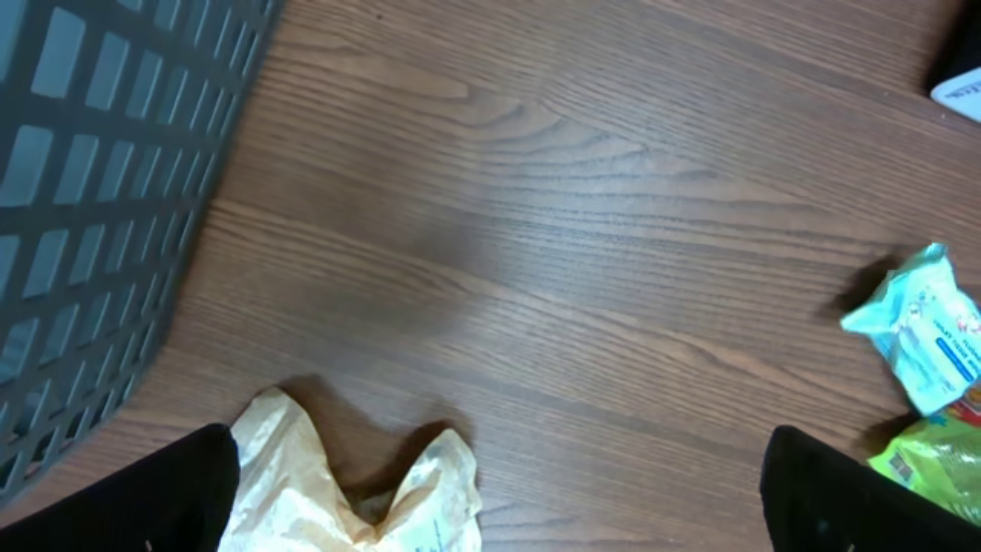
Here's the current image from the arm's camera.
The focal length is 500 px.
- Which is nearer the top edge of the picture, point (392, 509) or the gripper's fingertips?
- The gripper's fingertips are closer to the top edge than point (392, 509).
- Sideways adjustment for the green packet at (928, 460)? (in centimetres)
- The side offset from the fingertips to the green packet at (928, 460) works out to 32.7 centimetres right.
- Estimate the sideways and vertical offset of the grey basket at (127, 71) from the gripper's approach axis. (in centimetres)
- Aligning the claw with the grey basket at (127, 71) in the end effector's frame takes 13.6 centimetres left and 6.0 centimetres up.
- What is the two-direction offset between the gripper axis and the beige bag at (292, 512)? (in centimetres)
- The alignment correction needed for the beige bag at (292, 512) in the gripper frame is 12.7 centimetres left and 19.7 centimetres down.
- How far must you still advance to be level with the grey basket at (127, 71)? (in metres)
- The approach-axis offset between the TCP and the grey basket at (127, 71) is 0.128 metres.
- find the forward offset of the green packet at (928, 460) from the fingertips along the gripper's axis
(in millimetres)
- Along where the gripper points, the separation between its tips and the green packet at (928, 460) is 203 millimetres.
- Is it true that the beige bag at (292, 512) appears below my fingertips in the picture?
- Yes.
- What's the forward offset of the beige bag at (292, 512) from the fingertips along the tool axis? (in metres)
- The gripper's remaining advance to be level with the beige bag at (292, 512) is 0.143 metres.
